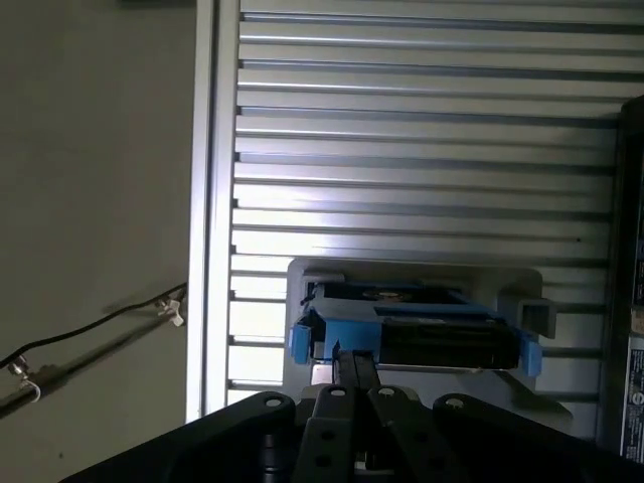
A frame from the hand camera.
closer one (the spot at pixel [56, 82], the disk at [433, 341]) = the disk at [433, 341]
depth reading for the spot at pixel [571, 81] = 0.333m
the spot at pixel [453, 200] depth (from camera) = 0.337m
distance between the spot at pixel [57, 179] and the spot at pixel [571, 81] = 1.265m
